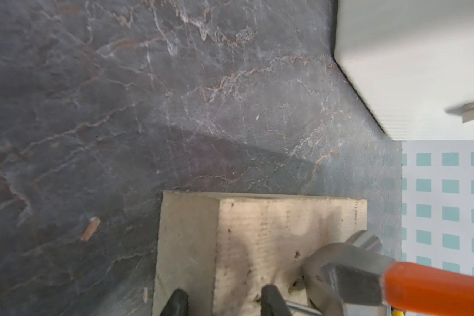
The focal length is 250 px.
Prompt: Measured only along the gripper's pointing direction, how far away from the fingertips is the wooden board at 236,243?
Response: roughly 12 mm

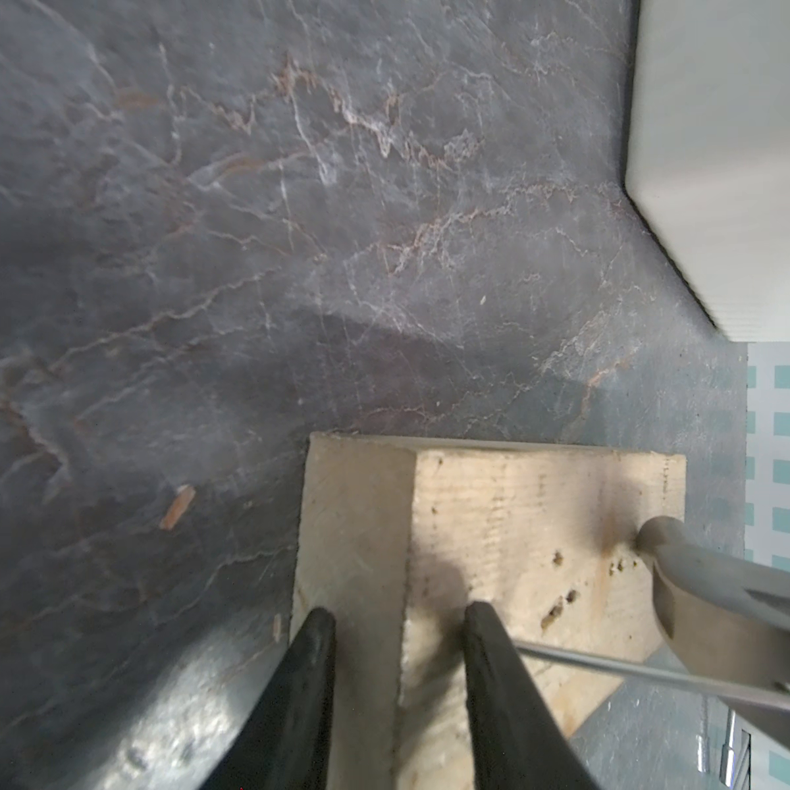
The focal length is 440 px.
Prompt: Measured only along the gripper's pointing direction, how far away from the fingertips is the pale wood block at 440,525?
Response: roughly 7 mm

